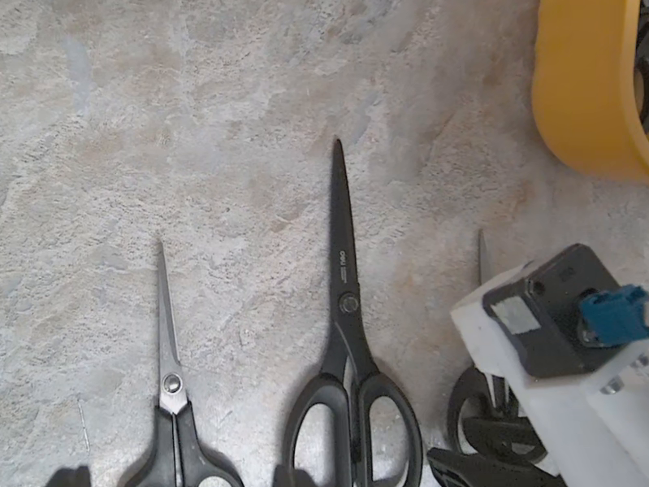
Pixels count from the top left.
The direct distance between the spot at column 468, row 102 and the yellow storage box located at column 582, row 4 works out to 6.1 cm.
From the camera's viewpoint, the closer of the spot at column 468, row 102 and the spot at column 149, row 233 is the spot at column 149, row 233.
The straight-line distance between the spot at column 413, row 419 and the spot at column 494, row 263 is 8.4 cm.
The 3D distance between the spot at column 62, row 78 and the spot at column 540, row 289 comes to 20.2 cm.
